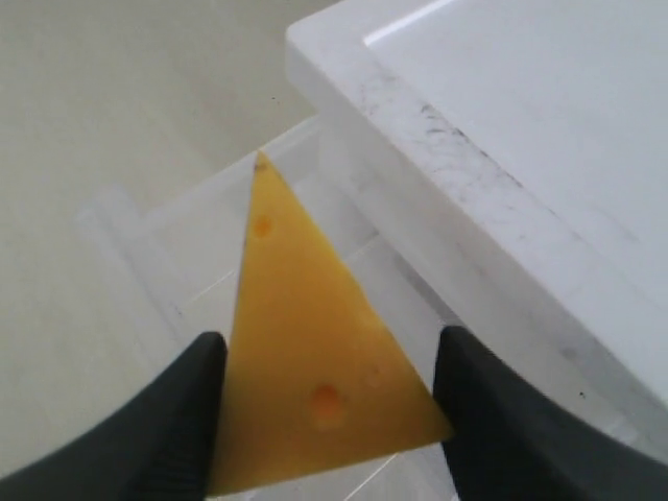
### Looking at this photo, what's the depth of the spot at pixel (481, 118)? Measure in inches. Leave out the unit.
6.3

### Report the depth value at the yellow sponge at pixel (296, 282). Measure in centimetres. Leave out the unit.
11.9

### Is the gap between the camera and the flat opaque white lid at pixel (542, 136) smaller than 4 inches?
no

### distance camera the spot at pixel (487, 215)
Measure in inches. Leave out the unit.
5.5

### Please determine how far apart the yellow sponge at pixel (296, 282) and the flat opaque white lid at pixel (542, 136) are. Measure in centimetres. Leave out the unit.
9.0

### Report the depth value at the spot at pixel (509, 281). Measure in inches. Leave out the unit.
5.5

